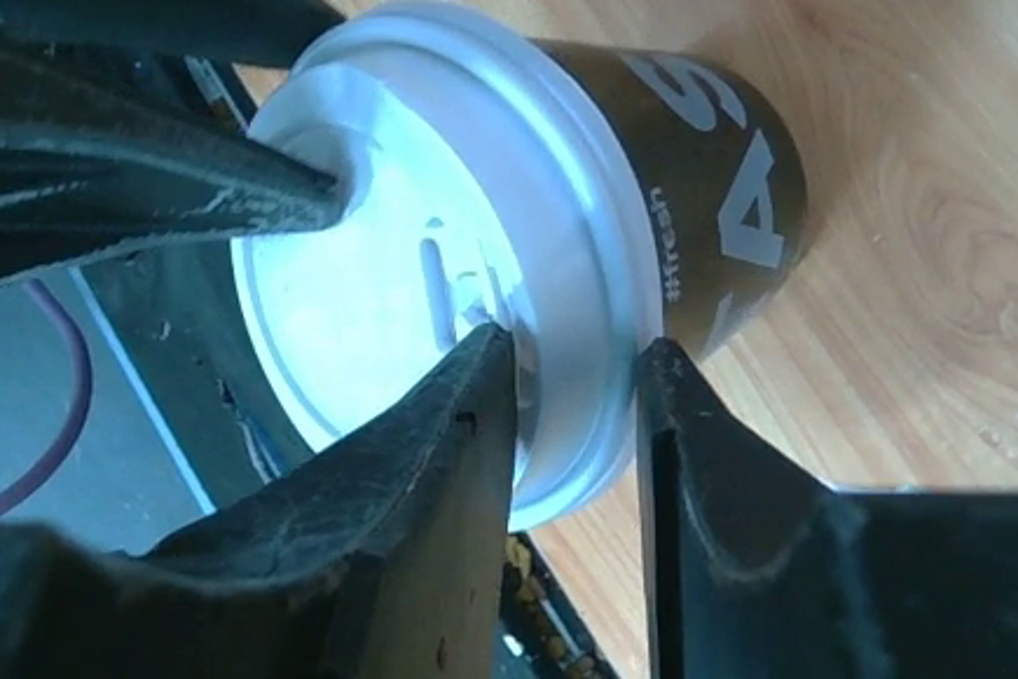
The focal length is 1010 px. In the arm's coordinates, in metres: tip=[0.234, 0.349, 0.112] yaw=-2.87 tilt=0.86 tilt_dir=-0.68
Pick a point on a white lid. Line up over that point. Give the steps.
White lid: at (490, 232)
Spot straight below the gripper: (574, 350)
Error right in the picture ≈ -0.007 m
Error up in the picture ≈ 0.019 m
Picture right, in the arm's axes = (cos(yaw), sin(yaw)) = (cos(-2.87), sin(-2.87)) = (-0.963, -0.268)
Picture up, in the arm's axes = (-sin(yaw), cos(yaw)) = (0.268, -0.963)
Move = error right × picture right + error up × picture up = -0.007 × (-0.963, -0.268) + 0.019 × (0.268, -0.963) = (0.012, -0.016) m
Target = tip + move = (0.234, 0.349) + (0.012, -0.016) = (0.246, 0.333) m
Length of the move = √(0.012² + (-0.016)²) = 0.02000 m
Lined up before the move (within 0.02 m)? 0.02000 ≥ 0.02, so no
